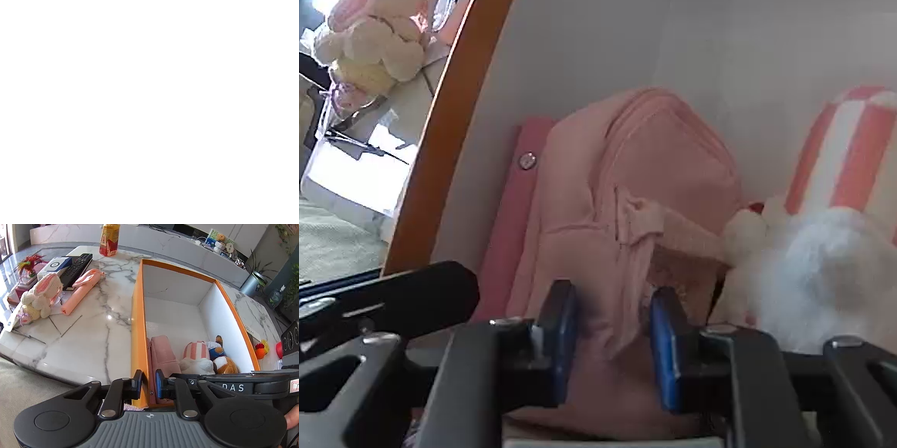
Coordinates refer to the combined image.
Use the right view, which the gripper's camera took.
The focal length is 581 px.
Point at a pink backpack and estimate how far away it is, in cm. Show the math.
Pixel: (634, 177)
Edge pixels: (523, 242), (715, 282)
Apparent size = √((715 - 523)² + (282 - 242)²) = 196 px
Actual size ≈ 5.8 cm
Depth = focal length · actual size / apparent size = 581 · 5.8 / 196 = 17.2 cm
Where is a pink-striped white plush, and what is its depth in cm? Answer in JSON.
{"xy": [873, 169], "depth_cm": 14.2}
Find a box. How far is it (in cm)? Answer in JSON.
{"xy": [503, 15], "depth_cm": 20.1}
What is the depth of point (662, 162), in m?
0.179
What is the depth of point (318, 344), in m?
0.109
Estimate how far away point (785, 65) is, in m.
0.245
